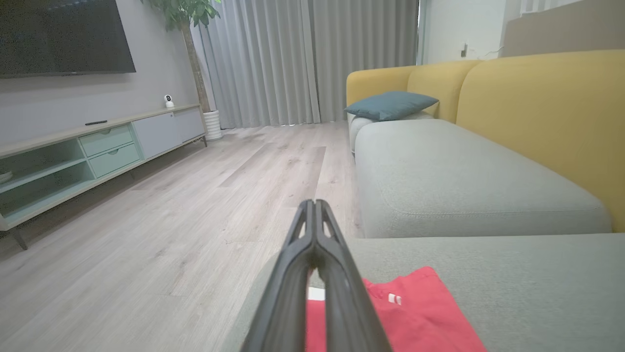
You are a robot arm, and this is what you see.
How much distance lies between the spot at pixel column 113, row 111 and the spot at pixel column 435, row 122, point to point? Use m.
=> about 2.60 meters
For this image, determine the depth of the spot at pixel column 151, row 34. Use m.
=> about 2.47 meters
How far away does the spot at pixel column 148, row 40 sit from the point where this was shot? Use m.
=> about 2.45 meters
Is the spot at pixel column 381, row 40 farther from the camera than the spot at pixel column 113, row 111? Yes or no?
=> yes
